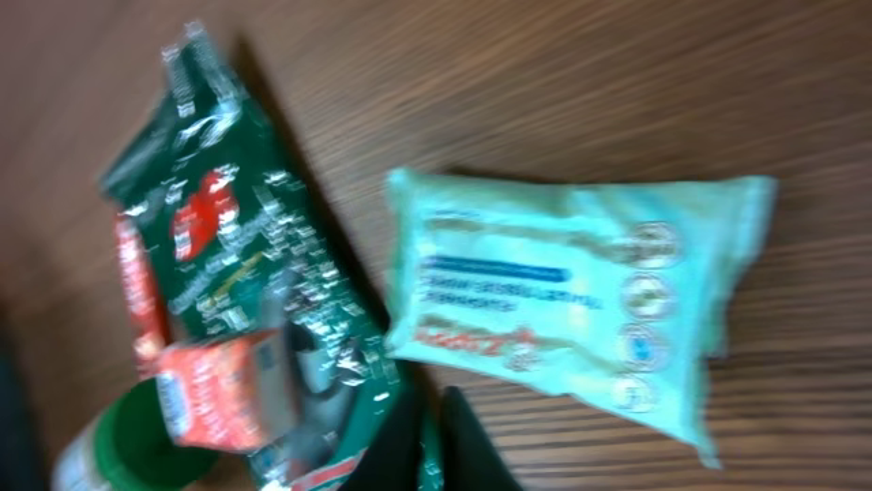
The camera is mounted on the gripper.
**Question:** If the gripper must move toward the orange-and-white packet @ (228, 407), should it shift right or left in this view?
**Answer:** left

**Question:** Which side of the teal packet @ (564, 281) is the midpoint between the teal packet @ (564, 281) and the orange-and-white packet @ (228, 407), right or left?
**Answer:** left

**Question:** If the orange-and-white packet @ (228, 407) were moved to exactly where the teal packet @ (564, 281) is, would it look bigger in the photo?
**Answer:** yes

